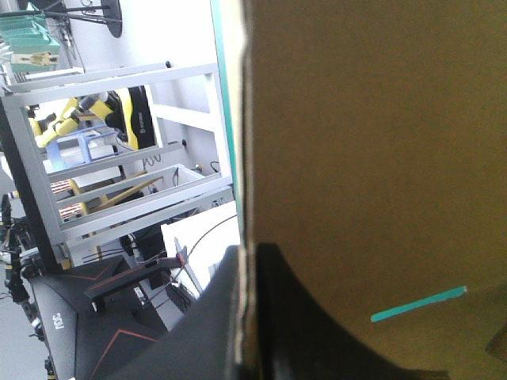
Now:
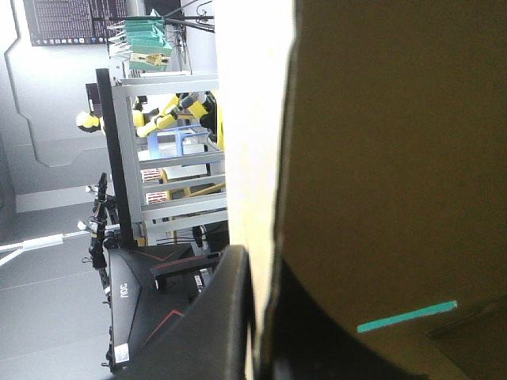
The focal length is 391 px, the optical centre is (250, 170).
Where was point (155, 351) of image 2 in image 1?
on the gripper
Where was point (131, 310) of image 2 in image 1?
[71, 340]
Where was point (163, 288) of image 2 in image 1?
[102, 309]
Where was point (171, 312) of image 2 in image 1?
[117, 332]
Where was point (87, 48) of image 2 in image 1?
out of view
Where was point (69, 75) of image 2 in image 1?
out of view
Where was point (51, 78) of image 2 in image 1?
out of view
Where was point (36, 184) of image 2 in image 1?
out of view
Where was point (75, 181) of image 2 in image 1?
out of view
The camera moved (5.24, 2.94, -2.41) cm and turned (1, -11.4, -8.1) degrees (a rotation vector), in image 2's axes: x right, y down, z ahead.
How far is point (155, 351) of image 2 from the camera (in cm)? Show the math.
Same point in image 1: it moves with the camera, so can't triangulate
Estimated depth ~ 6.6 cm
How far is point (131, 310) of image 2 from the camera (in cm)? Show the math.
Same point in image 1: (71, 340)
Lens distortion: small
With the camera's turn undone = (71, 340) rotated by (-1, 11.4, 8.1) degrees = (137, 316)
Parallax in x = 137 - 131 = 6 px, too small to triangulate
Estimated depth ~ 291.8 cm
